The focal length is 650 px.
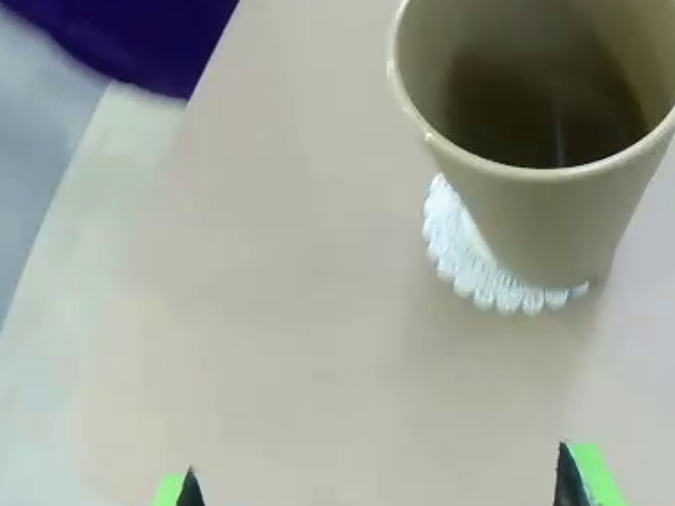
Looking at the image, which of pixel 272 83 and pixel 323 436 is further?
pixel 272 83

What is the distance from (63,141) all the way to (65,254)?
363 mm

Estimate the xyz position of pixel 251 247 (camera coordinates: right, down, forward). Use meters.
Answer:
(-0.046, -0.003, 0.349)

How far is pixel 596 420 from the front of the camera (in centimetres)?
27.5

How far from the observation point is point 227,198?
36.2cm

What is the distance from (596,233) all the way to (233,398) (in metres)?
0.202

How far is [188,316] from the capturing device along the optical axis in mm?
347

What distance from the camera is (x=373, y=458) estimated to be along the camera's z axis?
11.77 inches

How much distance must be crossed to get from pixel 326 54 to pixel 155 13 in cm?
37.6

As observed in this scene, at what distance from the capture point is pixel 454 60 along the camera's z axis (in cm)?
21.4

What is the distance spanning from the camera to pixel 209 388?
1.090 ft

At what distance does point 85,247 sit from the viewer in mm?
1533

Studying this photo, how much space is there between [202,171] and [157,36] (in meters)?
0.398

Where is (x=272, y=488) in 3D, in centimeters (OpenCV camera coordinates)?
(-3.3, 11.6, 30.8)

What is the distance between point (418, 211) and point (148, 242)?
15.7 cm

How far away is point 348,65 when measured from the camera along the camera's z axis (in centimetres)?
36.6

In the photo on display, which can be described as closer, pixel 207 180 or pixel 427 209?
pixel 427 209

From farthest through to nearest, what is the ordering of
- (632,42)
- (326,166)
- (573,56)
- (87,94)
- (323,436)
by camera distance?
(87,94) → (326,166) → (323,436) → (573,56) → (632,42)

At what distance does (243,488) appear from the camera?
1.023 ft

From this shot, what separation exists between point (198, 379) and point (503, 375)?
6.15 inches

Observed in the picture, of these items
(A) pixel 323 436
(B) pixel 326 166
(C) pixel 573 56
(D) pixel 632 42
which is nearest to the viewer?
(D) pixel 632 42

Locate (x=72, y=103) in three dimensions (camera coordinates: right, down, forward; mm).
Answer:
(-773, -431, 1765)
